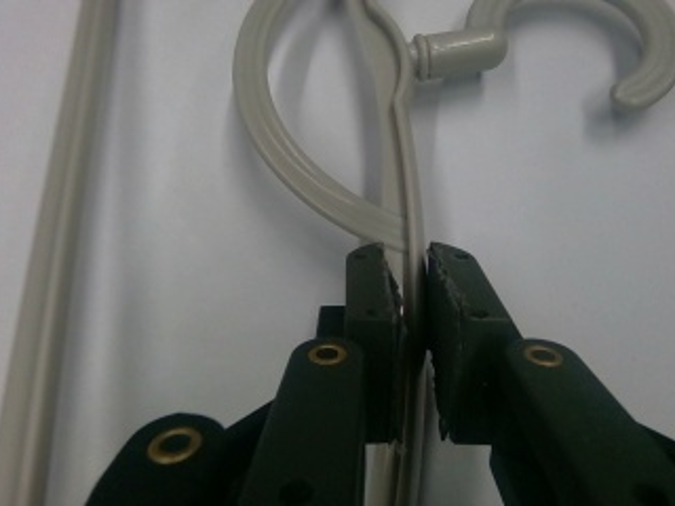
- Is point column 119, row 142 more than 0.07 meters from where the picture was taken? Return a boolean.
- True
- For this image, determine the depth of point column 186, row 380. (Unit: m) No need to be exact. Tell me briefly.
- Looks like 0.12 meters.
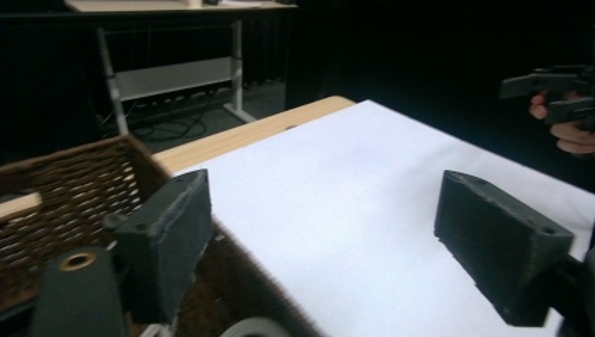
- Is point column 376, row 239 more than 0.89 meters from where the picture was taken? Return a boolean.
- False
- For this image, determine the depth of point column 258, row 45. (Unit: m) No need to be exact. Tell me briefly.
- Looks like 2.49 meters.
